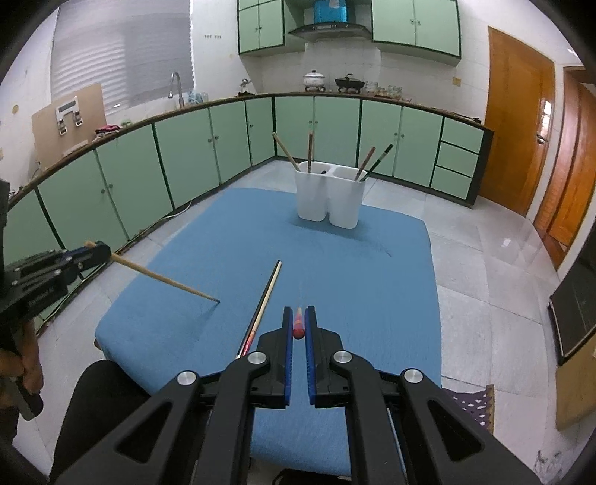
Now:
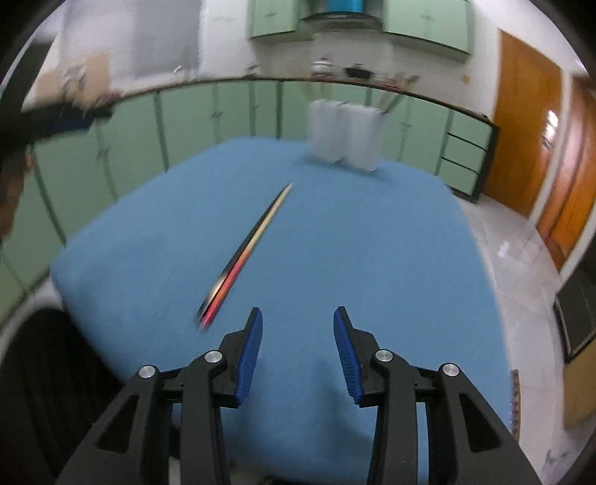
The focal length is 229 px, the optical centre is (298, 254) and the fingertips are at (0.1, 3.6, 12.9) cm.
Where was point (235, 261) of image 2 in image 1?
[252, 326]
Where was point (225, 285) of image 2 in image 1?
[247, 344]
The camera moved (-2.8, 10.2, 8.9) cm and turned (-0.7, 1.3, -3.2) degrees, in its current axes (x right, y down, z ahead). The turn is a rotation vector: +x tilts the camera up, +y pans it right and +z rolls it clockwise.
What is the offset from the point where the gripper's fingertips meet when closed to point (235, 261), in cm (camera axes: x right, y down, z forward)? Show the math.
Same point in image 1: (252, 326)
Lens distortion: too large to triangulate
Estimated depth ~ 20.9 cm
Right of the camera = (x - centre x) * depth / focal length = (235 - 298) * 20.9 / 229 = -5.7 cm
Down from the camera = (y - centre y) * depth / focal length = (261 - 254) * 20.9 / 229 = 0.6 cm
From the fingertips = (right, down, depth) - fingertips = (-5.7, 0.6, 20.9) - (0.1, 3.6, 12.9) = (-5.8, -3.0, 8.0) cm
If I closed now, would that point be between the fingertips? no
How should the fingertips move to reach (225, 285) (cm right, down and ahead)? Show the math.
Same point in image 1: (247, 344)
Lens distortion: too large to triangulate
Estimated depth ~ 18.7 cm
Right of the camera ~ -6.2 cm
Down from the camera ~ 2.6 cm
From the fingertips = (right, down, depth) - fingertips = (-6.2, 2.6, 18.7) - (0.1, 3.6, 12.9) = (-6.3, -1.0, 5.8) cm
If I closed now, would that point be between the fingertips? no
